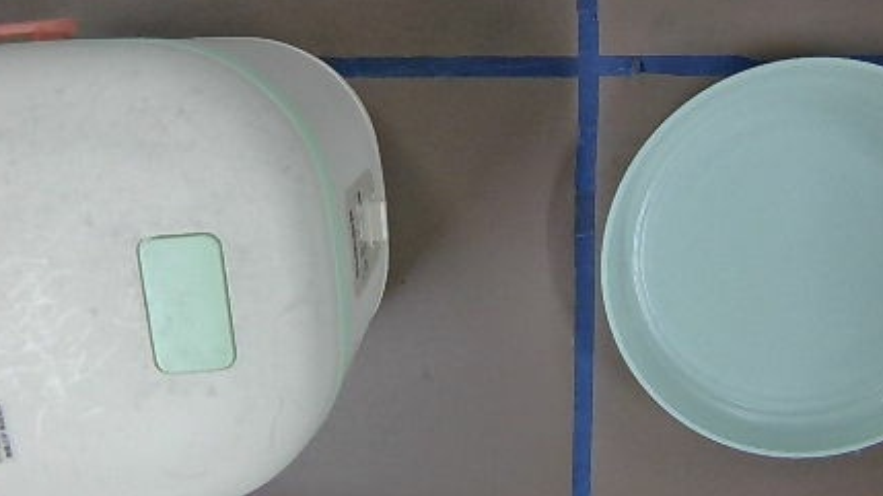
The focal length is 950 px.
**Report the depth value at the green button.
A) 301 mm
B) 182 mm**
A

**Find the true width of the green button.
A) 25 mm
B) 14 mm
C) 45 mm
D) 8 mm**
A

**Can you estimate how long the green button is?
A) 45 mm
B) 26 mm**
A

